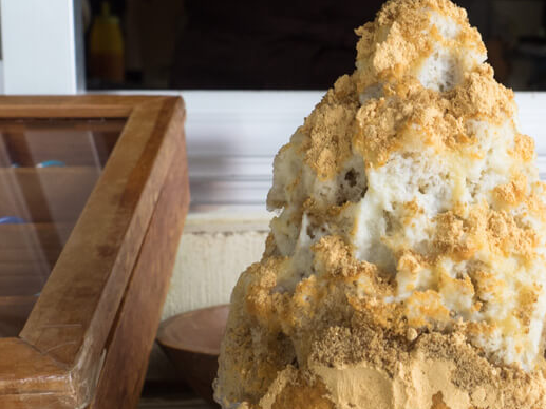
(1) Identify the one closer to the camera: the wooden bowl located at <194, 345> or the shaved ice dessert located at <413, 316>. Tell me briefly.
Solution: Should be the shaved ice dessert.
